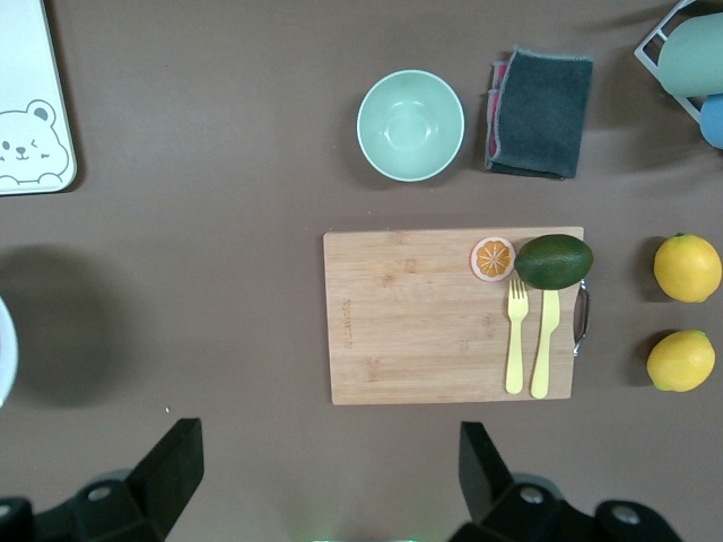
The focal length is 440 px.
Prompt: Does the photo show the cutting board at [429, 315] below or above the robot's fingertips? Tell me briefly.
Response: In the photo, the cutting board at [429, 315] is above the robot's fingertips.

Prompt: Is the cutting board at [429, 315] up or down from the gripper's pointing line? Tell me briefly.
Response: Move the gripper down.

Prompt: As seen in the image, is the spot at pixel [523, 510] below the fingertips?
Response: Yes.

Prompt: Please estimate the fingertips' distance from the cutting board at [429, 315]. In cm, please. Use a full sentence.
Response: The Euclidean distance from the gripper fingertips to the cutting board is 41.9cm.

